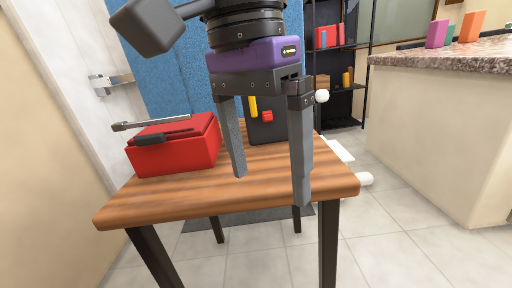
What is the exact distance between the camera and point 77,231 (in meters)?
1.016

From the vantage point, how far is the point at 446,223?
3.691 feet

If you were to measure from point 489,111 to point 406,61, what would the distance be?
1.749 ft

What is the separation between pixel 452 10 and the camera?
7.354 ft

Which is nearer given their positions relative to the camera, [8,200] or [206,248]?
[8,200]

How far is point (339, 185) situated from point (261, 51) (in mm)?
359

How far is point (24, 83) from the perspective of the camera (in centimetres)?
87.7

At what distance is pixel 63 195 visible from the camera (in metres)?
0.973

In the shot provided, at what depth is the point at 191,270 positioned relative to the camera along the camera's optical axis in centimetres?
109.3

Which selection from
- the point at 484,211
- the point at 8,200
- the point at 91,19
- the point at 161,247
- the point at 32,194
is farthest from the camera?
the point at 91,19

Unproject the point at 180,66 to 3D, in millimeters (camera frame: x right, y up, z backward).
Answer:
(-509, 522, -1294)

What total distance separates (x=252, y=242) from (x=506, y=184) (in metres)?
1.339

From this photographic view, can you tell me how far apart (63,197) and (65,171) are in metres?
0.132

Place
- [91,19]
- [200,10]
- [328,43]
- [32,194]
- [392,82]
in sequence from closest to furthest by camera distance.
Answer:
[200,10], [32,194], [91,19], [392,82], [328,43]

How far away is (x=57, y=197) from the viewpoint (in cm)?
94.4

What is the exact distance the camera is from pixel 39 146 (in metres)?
0.900

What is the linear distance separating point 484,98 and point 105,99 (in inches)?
81.89

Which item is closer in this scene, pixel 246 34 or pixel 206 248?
pixel 246 34

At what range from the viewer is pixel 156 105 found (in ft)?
4.557

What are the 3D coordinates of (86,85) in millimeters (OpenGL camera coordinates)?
(-1000, 345, -1133)

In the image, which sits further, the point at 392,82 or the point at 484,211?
the point at 392,82

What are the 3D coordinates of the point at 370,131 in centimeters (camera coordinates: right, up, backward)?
(109.6, 12.0, -183.7)

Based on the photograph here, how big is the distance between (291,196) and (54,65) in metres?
1.322
